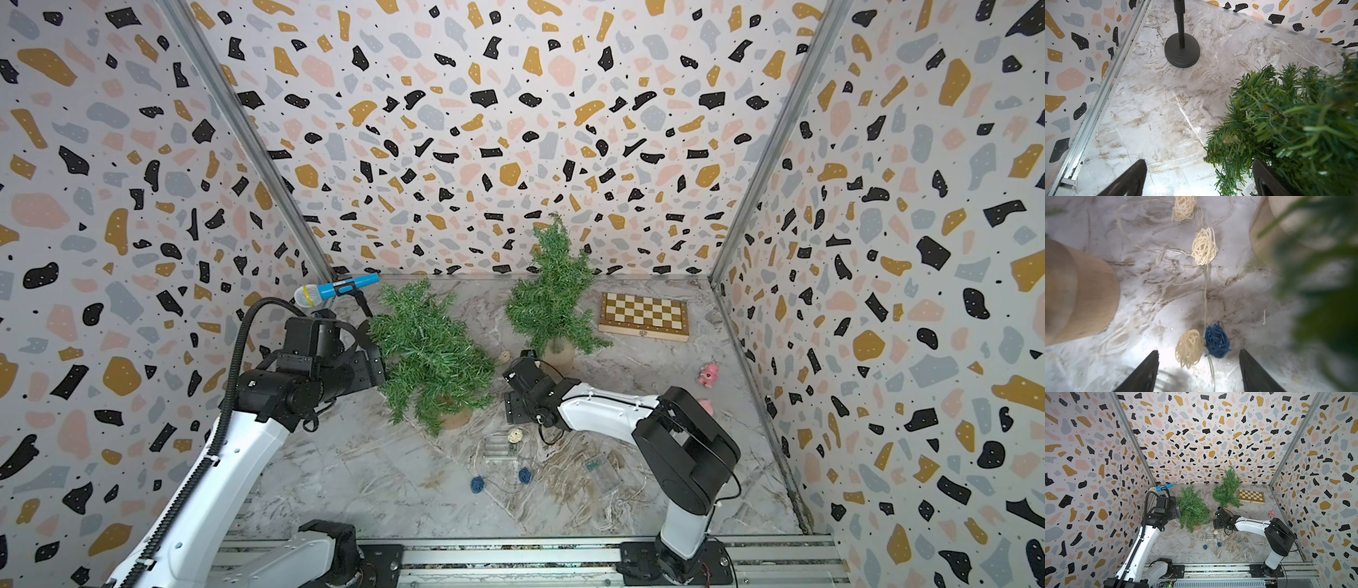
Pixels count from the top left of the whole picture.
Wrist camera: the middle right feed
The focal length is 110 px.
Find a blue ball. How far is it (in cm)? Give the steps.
Position in the image: (1216, 342)
Edge pixels: (1206, 346), (1227, 336)
Size in the image = sqrt((1227 - 1206)**2 + (346 - 336)**2) = 23 px
Actual size ~ 2.4 cm
Distance = focal length * actual size / size in the image = 110 * 2.4 / 23 = 11.5 cm
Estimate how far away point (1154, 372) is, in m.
0.088
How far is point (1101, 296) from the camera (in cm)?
13.2
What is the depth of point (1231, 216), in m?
0.139
